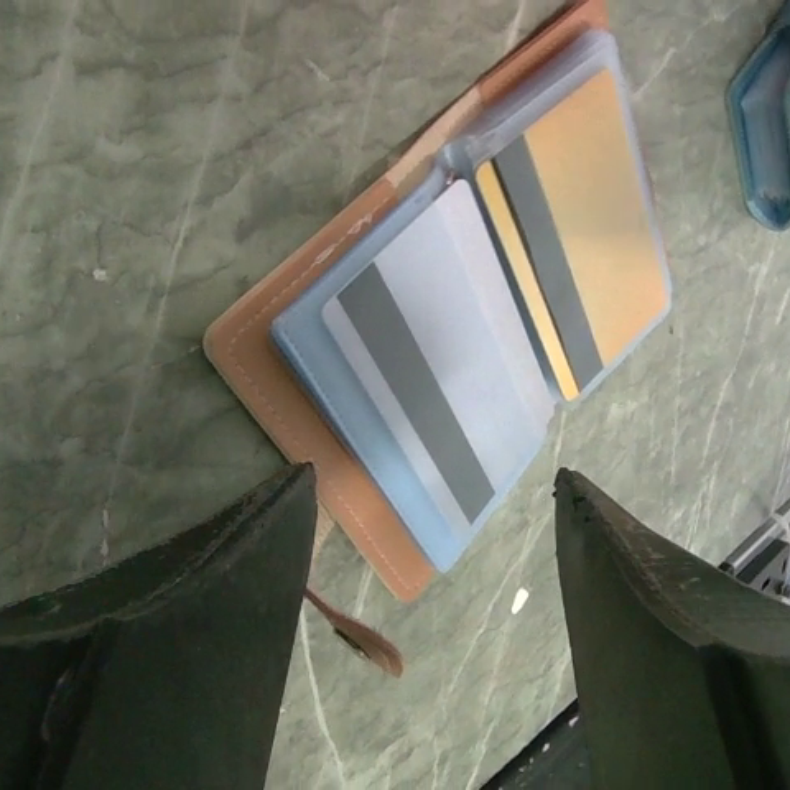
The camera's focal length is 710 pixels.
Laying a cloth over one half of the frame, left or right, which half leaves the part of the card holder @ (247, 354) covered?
Left
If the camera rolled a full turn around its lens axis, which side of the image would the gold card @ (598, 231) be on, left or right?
Right
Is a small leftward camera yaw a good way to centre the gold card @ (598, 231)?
No
